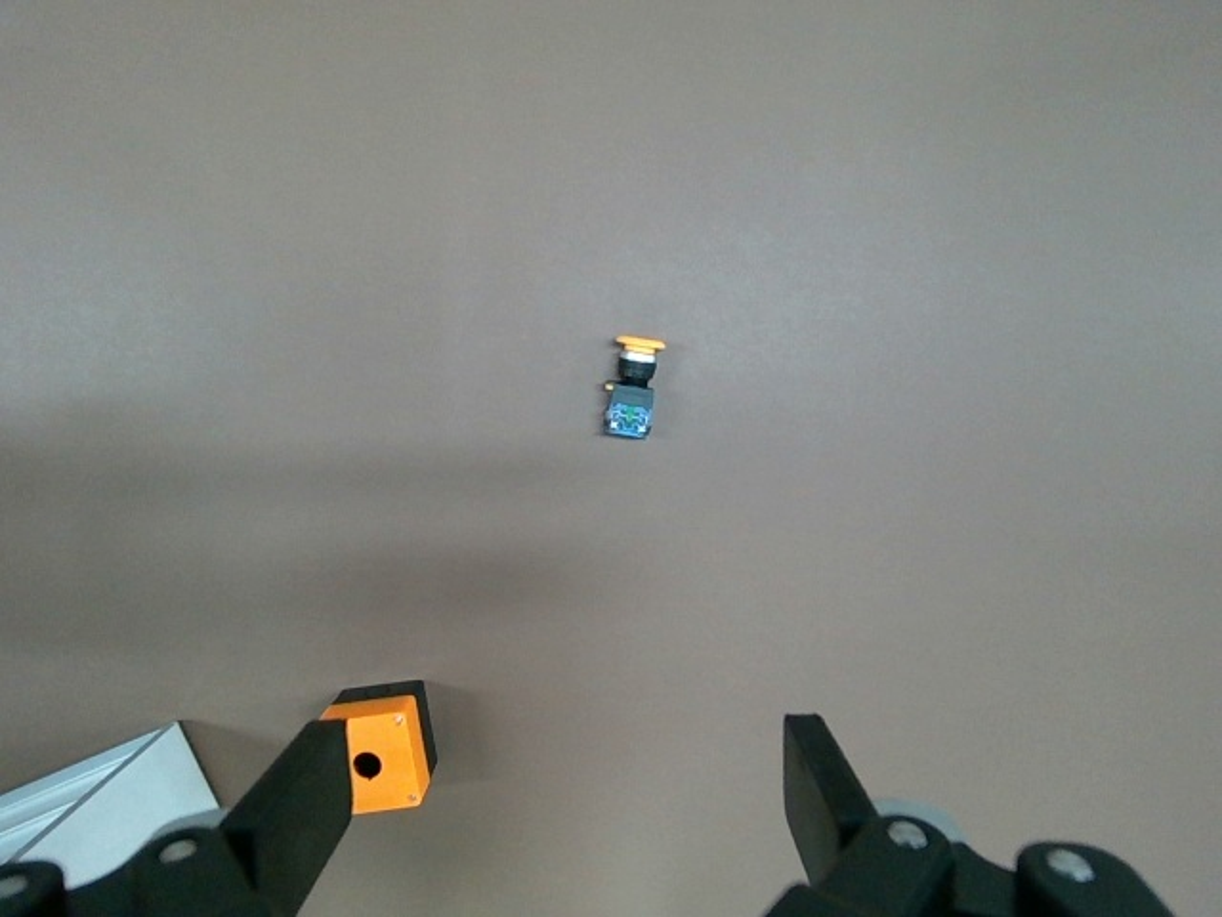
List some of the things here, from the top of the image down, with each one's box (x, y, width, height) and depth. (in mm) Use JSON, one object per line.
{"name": "small toy figure", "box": [603, 336, 63, 103], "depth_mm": 574}
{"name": "orange and black box", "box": [321, 680, 116, 134], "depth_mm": 563}

